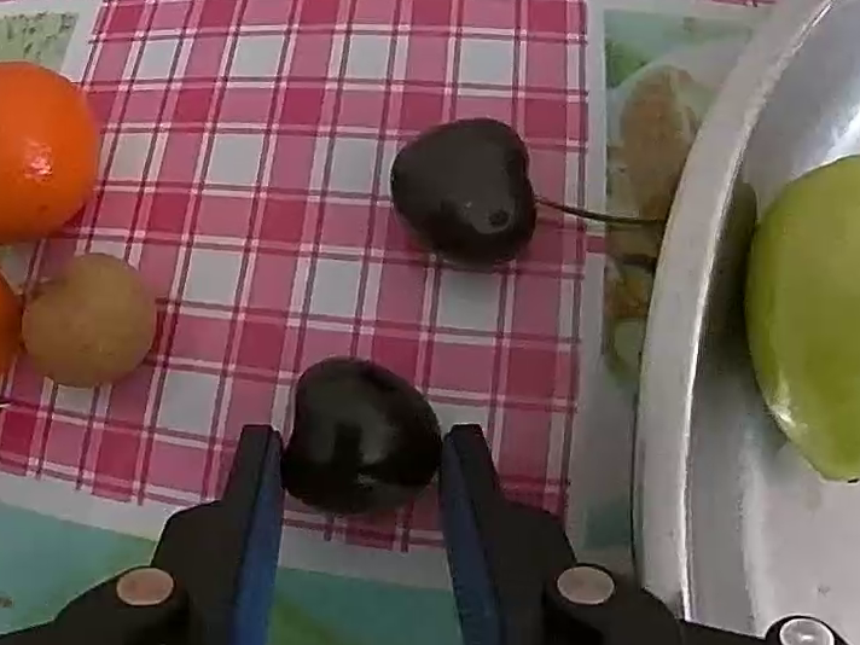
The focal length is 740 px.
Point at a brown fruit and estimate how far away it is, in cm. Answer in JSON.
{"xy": [88, 319], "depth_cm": 12.9}
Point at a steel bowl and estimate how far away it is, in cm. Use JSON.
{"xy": [669, 395], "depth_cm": 9.7}
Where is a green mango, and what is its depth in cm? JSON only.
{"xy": [844, 323], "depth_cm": 9.5}
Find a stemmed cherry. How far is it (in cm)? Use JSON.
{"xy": [465, 193], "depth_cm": 12.7}
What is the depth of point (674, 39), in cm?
14.9
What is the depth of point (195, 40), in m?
0.17
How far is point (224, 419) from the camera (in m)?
0.14
